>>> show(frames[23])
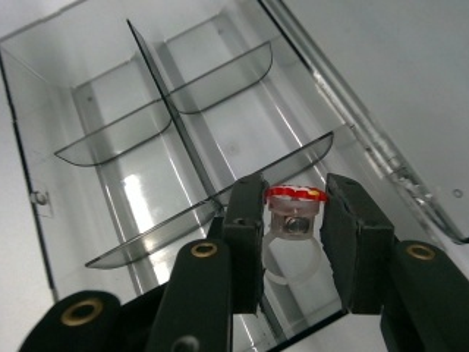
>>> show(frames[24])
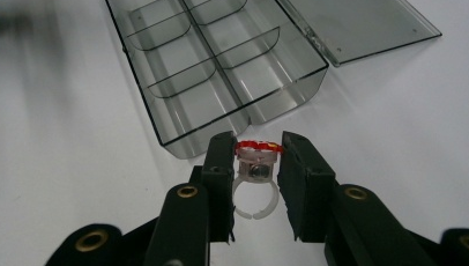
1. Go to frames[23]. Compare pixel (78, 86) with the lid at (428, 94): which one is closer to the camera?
the lid at (428, 94)
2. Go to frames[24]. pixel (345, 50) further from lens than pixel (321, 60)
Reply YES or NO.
YES
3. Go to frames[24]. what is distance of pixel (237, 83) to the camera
8.7 inches
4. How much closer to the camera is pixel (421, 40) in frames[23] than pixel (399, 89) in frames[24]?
1.5 inches
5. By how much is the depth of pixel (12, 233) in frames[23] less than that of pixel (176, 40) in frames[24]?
2.4 inches
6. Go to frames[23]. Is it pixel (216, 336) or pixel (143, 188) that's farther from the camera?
pixel (143, 188)
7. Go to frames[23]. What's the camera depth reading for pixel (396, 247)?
2.6 inches
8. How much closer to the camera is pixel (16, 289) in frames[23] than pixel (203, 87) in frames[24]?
2.0 inches
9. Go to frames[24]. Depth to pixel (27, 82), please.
9.6 inches
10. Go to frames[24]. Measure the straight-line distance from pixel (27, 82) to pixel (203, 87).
7.1 inches
